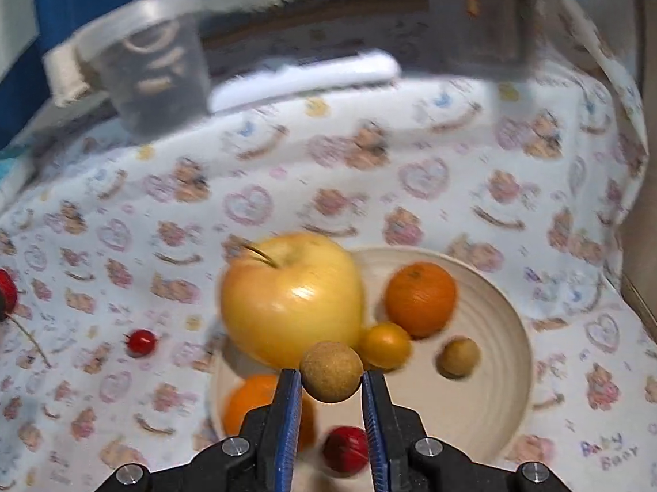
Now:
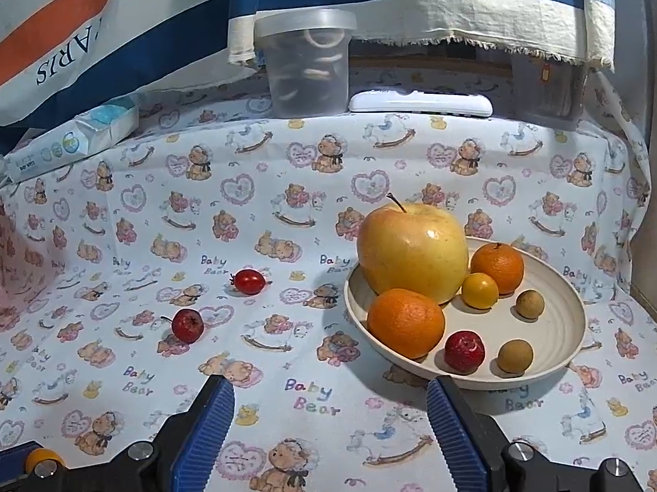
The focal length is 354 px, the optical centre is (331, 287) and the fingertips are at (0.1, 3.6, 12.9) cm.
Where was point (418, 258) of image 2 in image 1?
[286, 325]
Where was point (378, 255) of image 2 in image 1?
[240, 325]
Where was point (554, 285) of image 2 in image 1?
[500, 314]
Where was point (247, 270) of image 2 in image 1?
[138, 329]
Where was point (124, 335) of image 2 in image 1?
[48, 413]
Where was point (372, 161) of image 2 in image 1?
[243, 177]
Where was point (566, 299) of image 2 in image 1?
[514, 342]
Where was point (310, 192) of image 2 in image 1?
[183, 226]
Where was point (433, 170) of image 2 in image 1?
[323, 171]
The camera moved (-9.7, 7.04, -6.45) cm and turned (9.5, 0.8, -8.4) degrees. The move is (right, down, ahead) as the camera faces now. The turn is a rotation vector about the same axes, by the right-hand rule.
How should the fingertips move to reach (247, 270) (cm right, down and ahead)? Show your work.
In image 1: (138, 329)
Lens distortion: too large to triangulate
Estimated depth ≈ 31.7 cm
Right of the camera = (x − centre x) × depth ÷ focal length = (247 − 331) × 31.7 ÷ 354 = -7.5 cm
Down from the camera = (y − centre y) × depth ÷ focal length = (270 − 287) × 31.7 ÷ 354 = -1.5 cm
Offset = (right, down, depth) − fingertips = (-7.5, -1.5, 31.7) − (0.1, 3.6, 12.9) = (-7.6, -5.1, 18.8) cm
Between the fingers? no
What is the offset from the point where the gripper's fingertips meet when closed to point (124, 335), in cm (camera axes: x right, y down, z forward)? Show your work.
In image 1: (48, 413)
Lens distortion: too large to triangulate
Estimated depth ≈ 27.3 cm
Right of the camera ≈ -18.3 cm
Down from the camera ≈ 4.2 cm
Offset = (right, down, depth) − fingertips = (-18.3, 4.2, 27.3) − (0.1, 3.6, 12.9) = (-18.4, 0.6, 14.4) cm
Between the fingers? no
